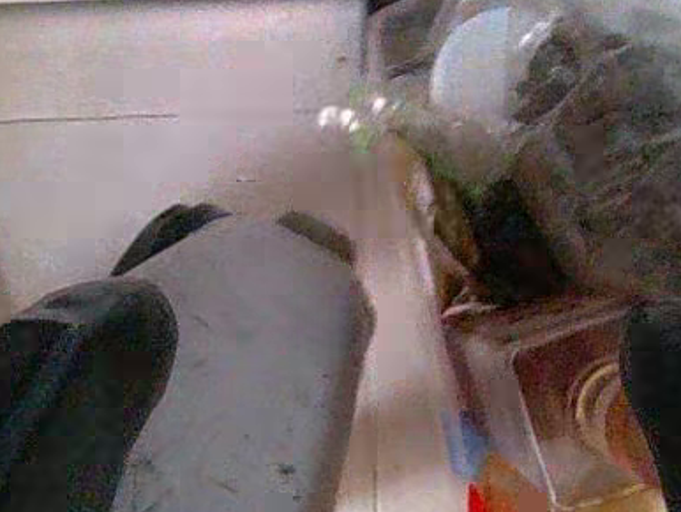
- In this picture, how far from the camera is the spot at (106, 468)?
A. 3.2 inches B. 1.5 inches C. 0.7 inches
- A. 3.2 inches
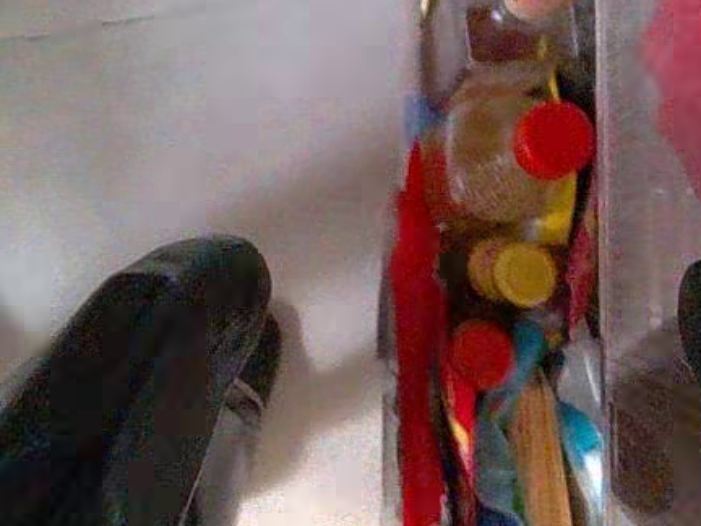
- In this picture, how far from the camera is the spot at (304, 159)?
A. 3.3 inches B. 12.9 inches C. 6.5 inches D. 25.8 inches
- D. 25.8 inches
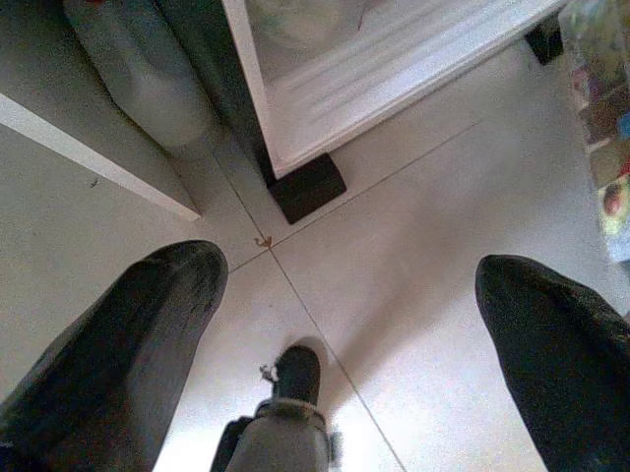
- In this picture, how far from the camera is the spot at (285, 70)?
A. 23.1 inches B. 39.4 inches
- A. 23.1 inches
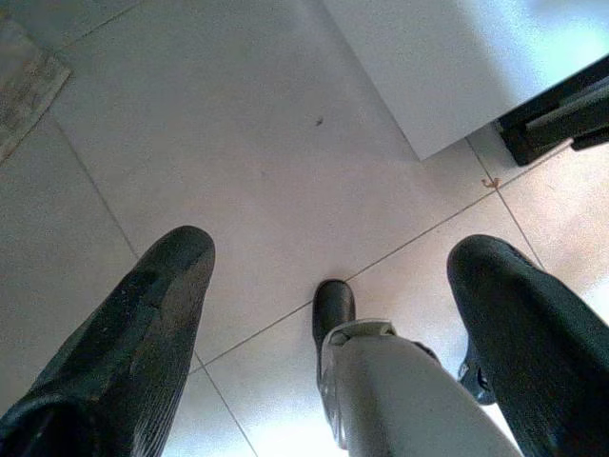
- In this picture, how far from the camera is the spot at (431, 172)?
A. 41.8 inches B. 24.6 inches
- B. 24.6 inches
